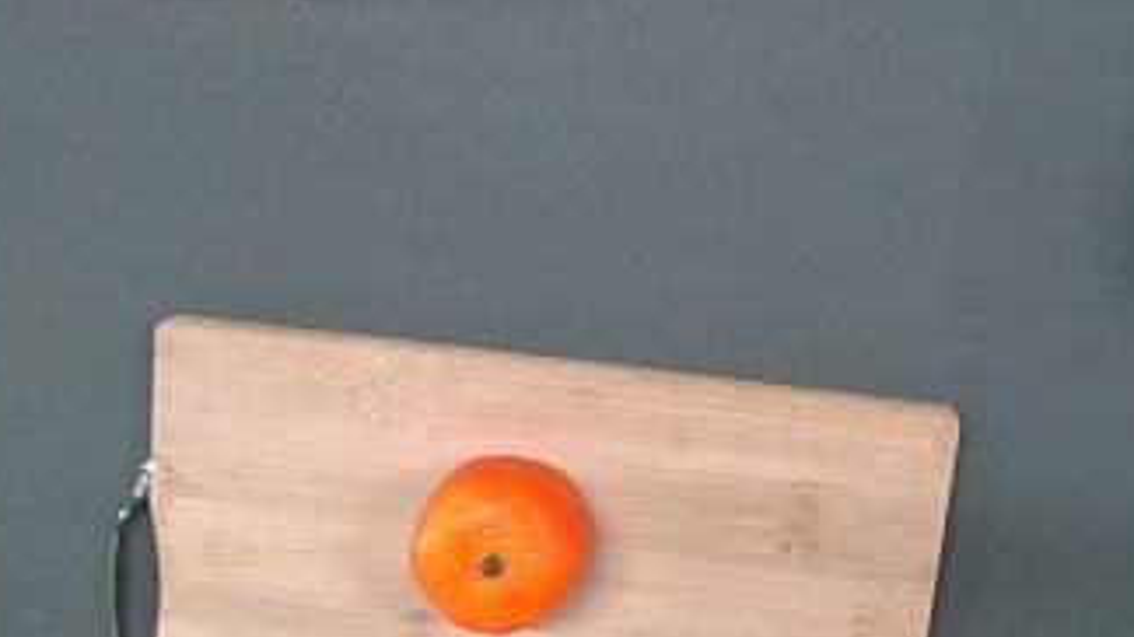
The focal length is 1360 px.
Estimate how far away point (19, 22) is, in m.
0.54
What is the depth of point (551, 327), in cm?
55.8
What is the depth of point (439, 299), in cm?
55.7
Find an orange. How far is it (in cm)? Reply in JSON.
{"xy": [505, 533], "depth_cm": 50.9}
